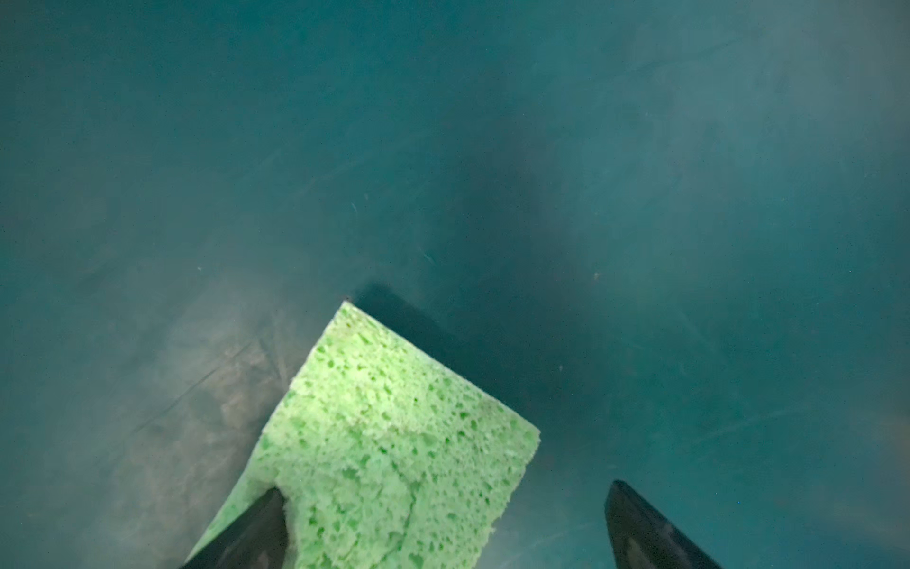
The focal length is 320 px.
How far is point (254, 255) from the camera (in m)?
0.10
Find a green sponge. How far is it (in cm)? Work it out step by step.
Pixel: (393, 455)
Endpoints: (267, 423), (483, 546)
Apparent size = √((483 - 267)² + (546 - 423)²) = 249 px
Physical size ≈ 6.6 cm
Distance = focal length · physical size / apparent size = 320 · 6.6 / 249 = 8.5 cm
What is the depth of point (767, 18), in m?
0.13
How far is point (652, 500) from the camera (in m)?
0.13
